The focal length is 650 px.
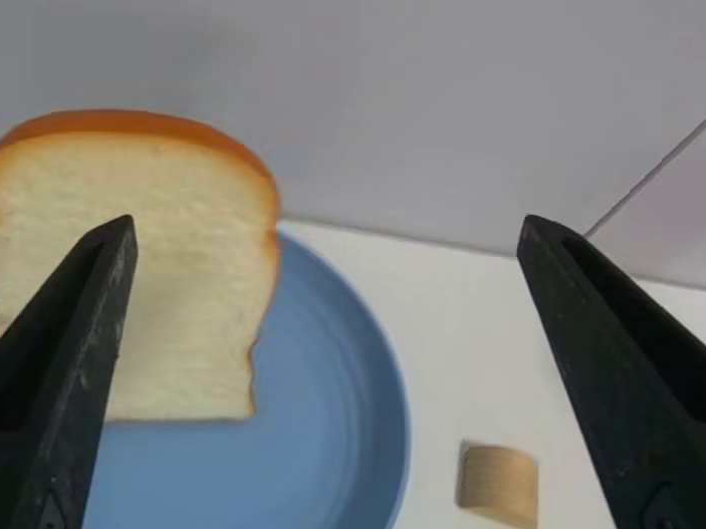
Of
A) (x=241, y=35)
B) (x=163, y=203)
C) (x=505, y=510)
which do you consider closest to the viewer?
(x=163, y=203)

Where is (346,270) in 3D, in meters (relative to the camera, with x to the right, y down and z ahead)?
(-0.005, 0.003, 0.367)

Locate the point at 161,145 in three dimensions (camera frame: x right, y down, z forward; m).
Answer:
(-0.060, -0.037, 0.194)

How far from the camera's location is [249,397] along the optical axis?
0.890 ft

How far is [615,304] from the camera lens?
10.6cm

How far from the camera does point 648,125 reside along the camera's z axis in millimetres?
331

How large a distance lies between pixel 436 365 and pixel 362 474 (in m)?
0.082

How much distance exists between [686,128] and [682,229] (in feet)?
0.277

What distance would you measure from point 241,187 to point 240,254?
0.028 meters

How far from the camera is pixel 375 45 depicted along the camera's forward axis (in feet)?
0.938

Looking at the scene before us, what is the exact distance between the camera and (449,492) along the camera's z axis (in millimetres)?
312

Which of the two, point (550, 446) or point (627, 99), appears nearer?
point (627, 99)

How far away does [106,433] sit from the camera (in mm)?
271

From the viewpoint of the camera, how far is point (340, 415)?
1.013 ft

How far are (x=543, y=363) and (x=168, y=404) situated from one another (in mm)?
213

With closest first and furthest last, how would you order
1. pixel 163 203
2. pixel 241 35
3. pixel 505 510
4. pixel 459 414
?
pixel 163 203 → pixel 241 35 → pixel 505 510 → pixel 459 414

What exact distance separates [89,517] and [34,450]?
0.213 m

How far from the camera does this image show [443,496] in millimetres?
309

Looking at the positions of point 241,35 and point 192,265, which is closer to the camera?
point 192,265

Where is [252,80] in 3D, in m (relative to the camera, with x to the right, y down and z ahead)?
(-0.047, -0.086, 0.297)

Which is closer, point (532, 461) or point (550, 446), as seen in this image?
point (532, 461)

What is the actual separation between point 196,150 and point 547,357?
253 millimetres

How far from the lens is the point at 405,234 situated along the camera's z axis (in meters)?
0.393
